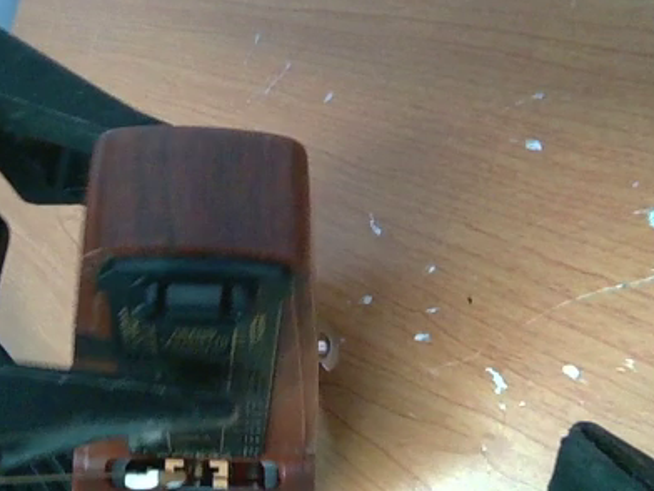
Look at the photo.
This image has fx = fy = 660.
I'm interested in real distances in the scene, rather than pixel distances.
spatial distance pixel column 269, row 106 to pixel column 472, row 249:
13.7 cm
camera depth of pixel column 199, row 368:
12.3 cm
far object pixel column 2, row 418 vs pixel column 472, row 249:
Pixel column 472, row 249
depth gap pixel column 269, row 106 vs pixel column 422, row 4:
5.3 cm
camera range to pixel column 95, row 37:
46.0 cm
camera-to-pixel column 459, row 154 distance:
26.3 cm
